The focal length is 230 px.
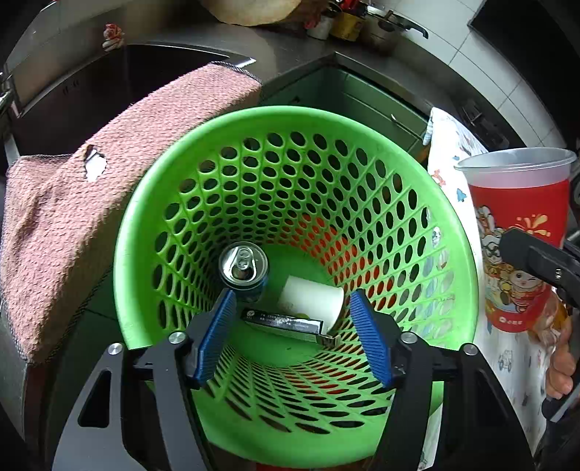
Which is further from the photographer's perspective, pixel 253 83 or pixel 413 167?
pixel 253 83

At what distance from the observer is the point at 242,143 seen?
17.7cm

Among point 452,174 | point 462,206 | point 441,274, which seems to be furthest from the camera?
point 452,174

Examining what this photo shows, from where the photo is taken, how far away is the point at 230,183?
20.8cm

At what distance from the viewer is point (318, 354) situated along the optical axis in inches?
11.46

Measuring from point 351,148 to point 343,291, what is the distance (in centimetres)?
20.0

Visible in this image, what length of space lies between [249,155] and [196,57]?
0.285m

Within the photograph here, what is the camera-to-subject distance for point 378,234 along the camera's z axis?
257mm

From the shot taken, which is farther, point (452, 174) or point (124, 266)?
point (452, 174)

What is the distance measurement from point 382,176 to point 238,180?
0.477ft

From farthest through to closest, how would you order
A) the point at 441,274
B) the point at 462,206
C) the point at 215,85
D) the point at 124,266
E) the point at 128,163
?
the point at 462,206 → the point at 215,85 → the point at 441,274 → the point at 128,163 → the point at 124,266

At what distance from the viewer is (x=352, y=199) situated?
0.258 metres

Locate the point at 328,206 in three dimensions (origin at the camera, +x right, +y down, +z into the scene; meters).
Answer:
(0.048, -0.036, 0.278)

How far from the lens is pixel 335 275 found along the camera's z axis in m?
0.344

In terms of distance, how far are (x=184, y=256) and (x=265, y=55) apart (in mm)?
365

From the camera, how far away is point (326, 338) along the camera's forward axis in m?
0.282

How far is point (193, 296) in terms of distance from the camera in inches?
7.56

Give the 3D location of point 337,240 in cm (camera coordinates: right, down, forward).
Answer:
(6.7, 0.7, 31.2)

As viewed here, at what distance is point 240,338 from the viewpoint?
286 millimetres

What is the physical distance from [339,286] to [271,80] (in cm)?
32.0

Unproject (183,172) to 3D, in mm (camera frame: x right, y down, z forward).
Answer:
(-74, -43, 141)

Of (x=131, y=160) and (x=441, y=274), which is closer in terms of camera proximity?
(x=131, y=160)

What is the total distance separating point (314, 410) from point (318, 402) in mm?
18
